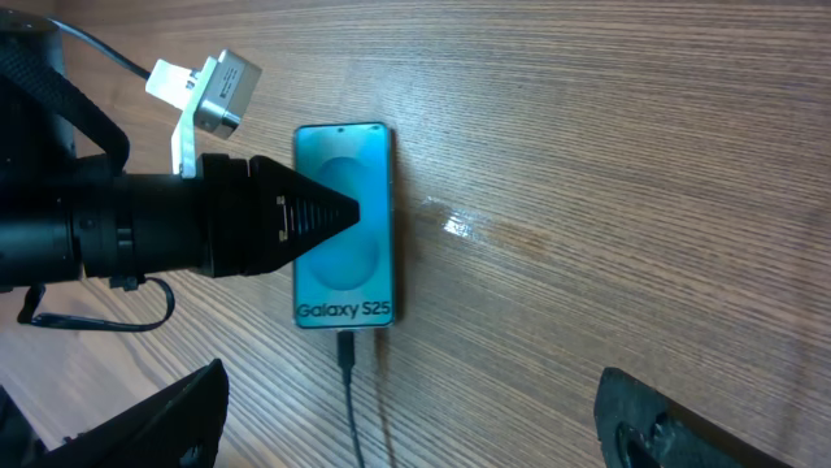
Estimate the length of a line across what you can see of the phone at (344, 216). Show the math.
Actual span ≈ 13.9 cm
Opposite edges: (344, 125), (344, 326)
Span in the image = 326 − 125 = 201 px
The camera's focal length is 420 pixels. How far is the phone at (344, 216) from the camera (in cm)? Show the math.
Distance = focal length × actual span ÷ span in the image = 420 × 13.9 ÷ 201 = 29.0 cm
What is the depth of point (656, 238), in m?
0.220
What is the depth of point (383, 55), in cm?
32.1
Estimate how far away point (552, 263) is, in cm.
24.4
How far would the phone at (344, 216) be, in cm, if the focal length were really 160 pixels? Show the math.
Distance = focal length × actual span ÷ span in the image = 160 × 13.9 ÷ 201 = 11.1 cm
